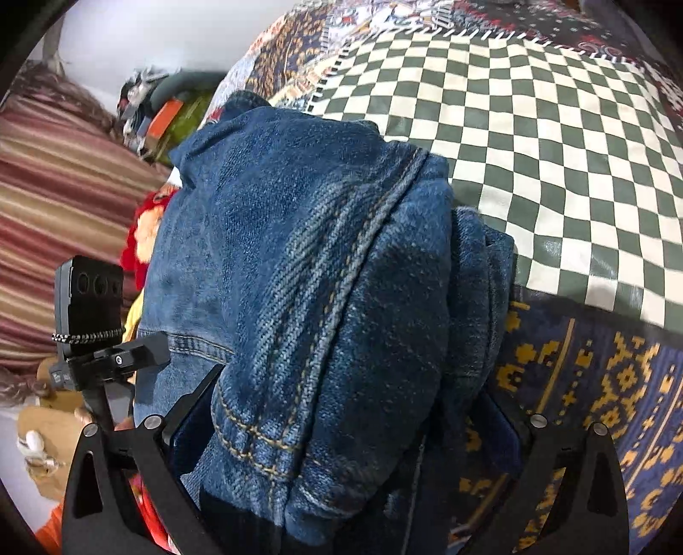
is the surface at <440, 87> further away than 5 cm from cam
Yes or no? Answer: yes
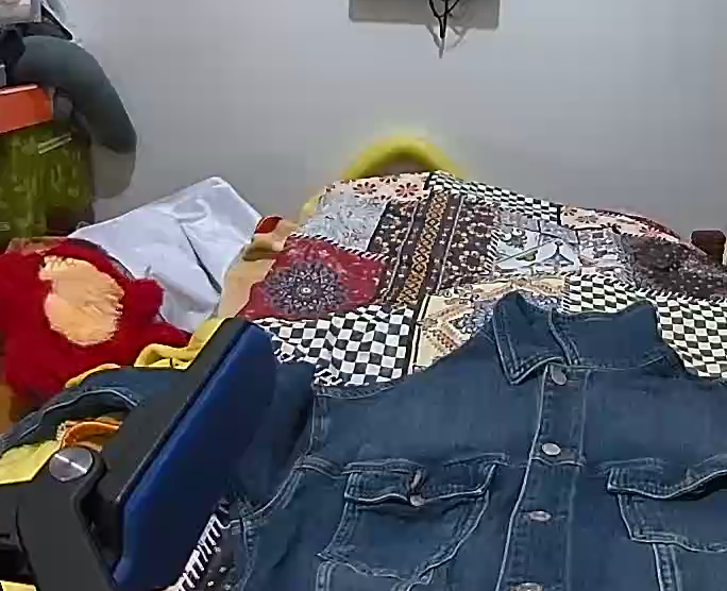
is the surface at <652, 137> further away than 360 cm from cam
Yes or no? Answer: no
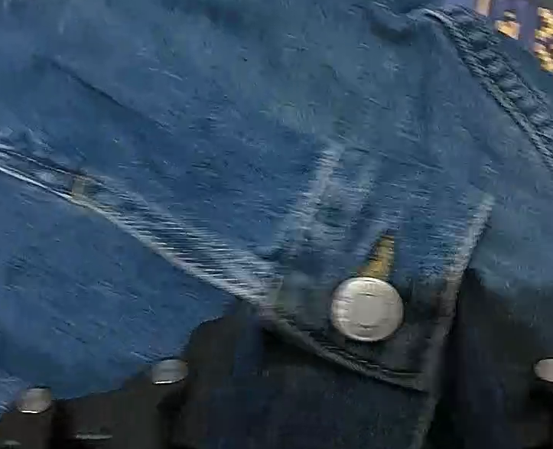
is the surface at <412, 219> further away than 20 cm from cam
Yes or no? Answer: no
